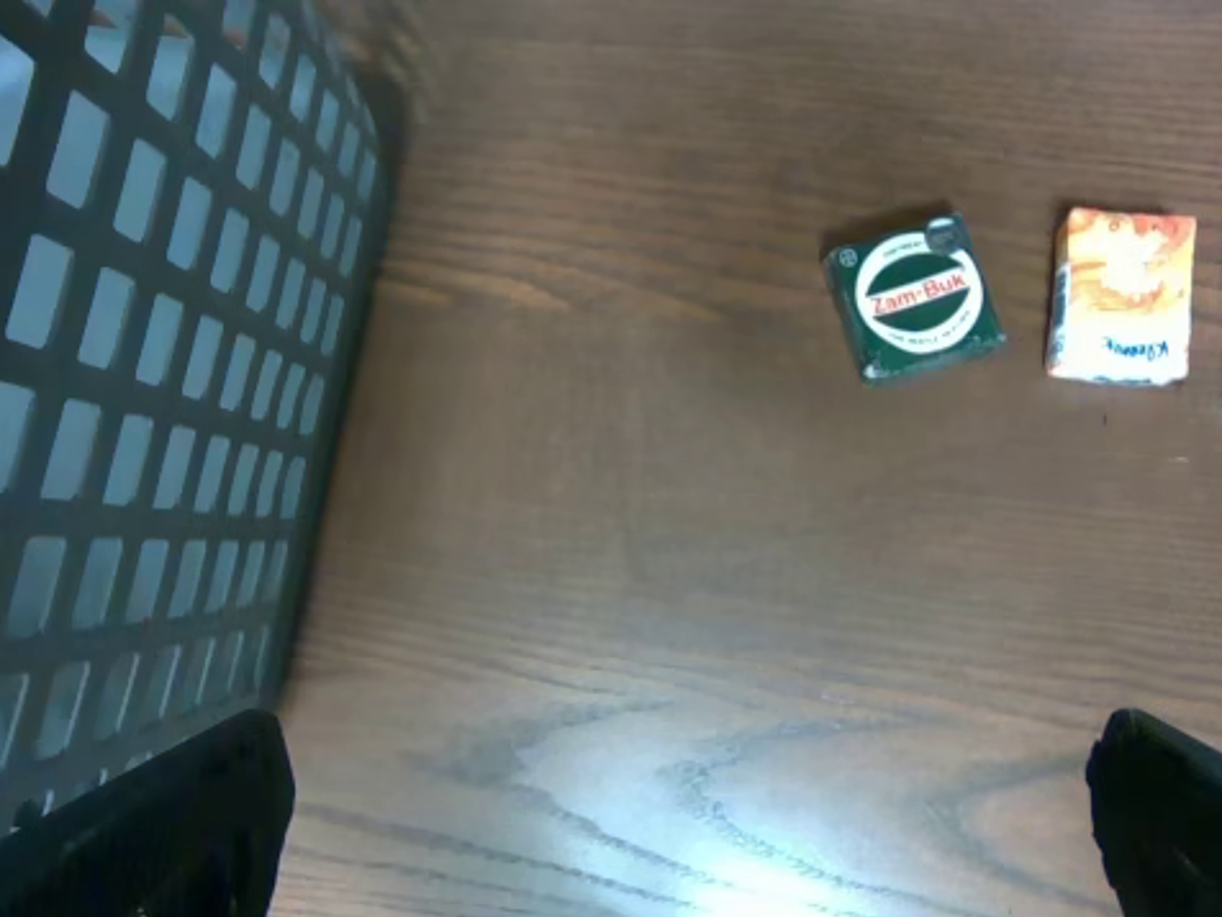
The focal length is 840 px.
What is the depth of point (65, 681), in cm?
22.9
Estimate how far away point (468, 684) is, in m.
0.390
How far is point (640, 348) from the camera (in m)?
0.404
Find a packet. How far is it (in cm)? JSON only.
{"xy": [1123, 291], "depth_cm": 36.5}
